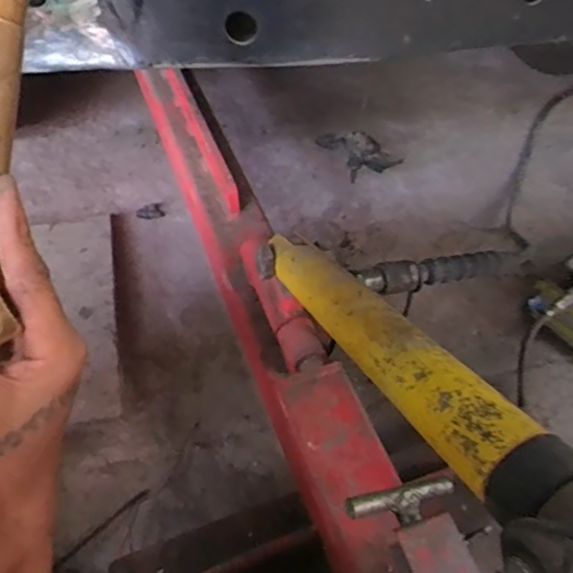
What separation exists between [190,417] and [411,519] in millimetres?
459

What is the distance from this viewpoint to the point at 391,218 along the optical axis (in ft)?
3.72

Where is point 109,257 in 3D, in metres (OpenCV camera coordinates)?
(-0.316, -0.052, 1.013)

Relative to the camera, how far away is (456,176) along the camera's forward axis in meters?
1.23

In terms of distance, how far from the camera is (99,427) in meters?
0.83

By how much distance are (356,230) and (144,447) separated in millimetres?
574

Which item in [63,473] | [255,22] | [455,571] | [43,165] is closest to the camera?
[255,22]

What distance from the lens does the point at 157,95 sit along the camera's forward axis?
42.12 inches

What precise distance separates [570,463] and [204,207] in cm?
68.5

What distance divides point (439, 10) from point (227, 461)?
661 millimetres

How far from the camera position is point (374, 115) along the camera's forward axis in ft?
4.39

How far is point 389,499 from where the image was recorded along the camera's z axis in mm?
490

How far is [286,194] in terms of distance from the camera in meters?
1.20

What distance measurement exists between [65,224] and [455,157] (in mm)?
840

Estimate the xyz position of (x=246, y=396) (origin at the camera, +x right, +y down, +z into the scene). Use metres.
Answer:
(-0.062, 0.171, 0.876)

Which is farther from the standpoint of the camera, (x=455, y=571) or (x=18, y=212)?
(x=455, y=571)

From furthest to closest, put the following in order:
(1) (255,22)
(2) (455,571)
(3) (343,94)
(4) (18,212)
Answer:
(3) (343,94), (2) (455,571), (1) (255,22), (4) (18,212)

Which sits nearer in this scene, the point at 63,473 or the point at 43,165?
the point at 63,473

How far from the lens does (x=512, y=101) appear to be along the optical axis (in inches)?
55.27

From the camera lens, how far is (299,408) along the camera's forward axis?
0.66 meters

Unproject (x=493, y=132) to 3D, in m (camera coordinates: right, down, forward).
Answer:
(0.486, -0.362, 1.330)

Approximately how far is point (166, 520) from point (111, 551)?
0.260 ft
